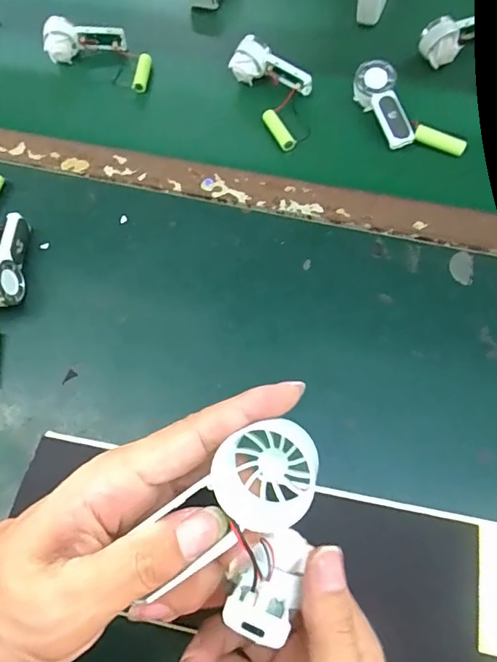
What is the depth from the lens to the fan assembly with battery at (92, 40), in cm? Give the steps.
Edges: (42, 29), (152, 69)
Actual size across the line of sight ≈ 13.4 cm
Size in pixels = √((152 − 42)² + (69 − 29)²) = 117 px
Focal length ≈ 490 px
Depth = focal length × actual size / size in pixels = 490 × 13.4 / 117 = 56.1 cm
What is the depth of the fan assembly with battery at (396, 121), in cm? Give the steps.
Edges: (364, 62), (457, 156)
Actual size across the line of sight ≈ 13.2 cm
Size in pixels = √((457 − 364)² + (156 − 62)²) = 132 px
Depth = focal length × actual size / size in pixels = 490 × 13.2 / 132 = 49.0 cm
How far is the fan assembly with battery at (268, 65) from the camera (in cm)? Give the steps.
Edges: (235, 48), (296, 144)
Actual size across the line of sight ≈ 12.0 cm
Size in pixels = √((296 − 235)² + (144 − 48)²) = 114 px
Depth = focal length × actual size / size in pixels = 490 × 12.0 / 114 = 51.6 cm
